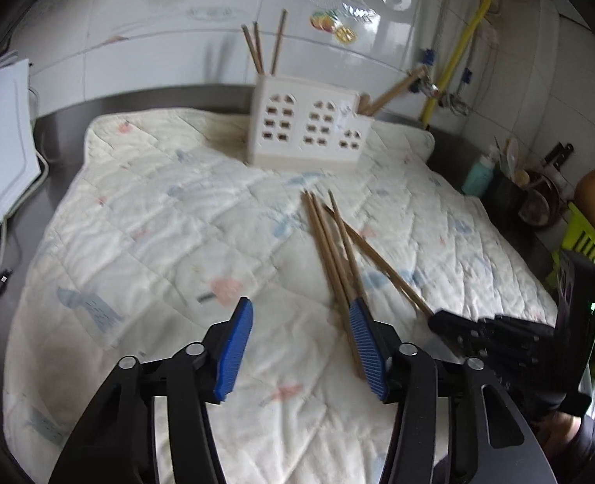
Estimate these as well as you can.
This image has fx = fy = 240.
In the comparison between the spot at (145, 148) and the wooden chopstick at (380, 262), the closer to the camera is the wooden chopstick at (380, 262).
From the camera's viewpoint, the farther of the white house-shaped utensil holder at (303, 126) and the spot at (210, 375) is the white house-shaped utensil holder at (303, 126).
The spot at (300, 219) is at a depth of 27.2 cm.
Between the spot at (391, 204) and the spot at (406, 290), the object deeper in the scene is the spot at (391, 204).
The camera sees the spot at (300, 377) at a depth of 14.4 cm.
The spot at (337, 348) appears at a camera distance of 16.4 cm.
